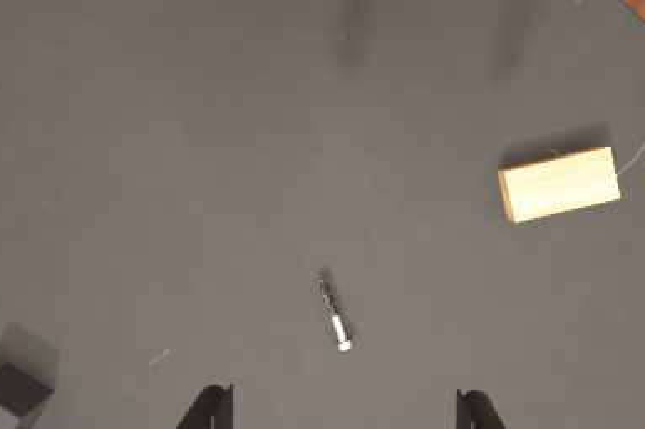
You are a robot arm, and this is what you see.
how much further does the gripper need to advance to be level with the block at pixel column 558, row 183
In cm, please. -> 11.0 cm
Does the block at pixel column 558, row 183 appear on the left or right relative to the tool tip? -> right
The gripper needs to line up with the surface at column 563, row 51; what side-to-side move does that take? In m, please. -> right by 0.101 m
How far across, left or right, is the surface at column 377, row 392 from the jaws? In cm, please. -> right by 1.3 cm
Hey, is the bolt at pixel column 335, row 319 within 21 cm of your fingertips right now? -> yes
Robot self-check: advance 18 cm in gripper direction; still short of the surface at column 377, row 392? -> no
